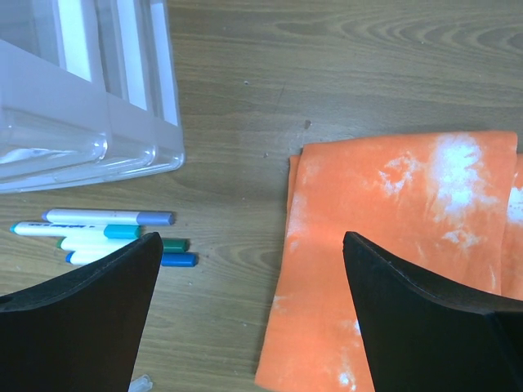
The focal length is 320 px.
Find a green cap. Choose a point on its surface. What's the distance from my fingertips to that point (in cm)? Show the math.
Where the fingertips would meet: pixel (250, 240), depth: about 14.9 cm
Green cap: pixel (129, 232), depth: about 29.4 cm
Forward = object depth - fingertip depth = 29.4 - 14.9 = 14.5 cm
Right of the fingertips: about -11.7 cm
Down from the fingertips: about 1.2 cm
Straight-line distance = sqrt(forward^2 + right^2 + down^2) = sqrt(14.5^2 + (-11.7)^2 + 1.2^2) = 18.7 cm
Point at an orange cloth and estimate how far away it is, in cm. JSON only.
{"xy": [426, 196], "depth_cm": 25.2}
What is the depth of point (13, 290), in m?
0.314
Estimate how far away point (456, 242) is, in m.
0.255
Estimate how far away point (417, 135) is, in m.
0.257
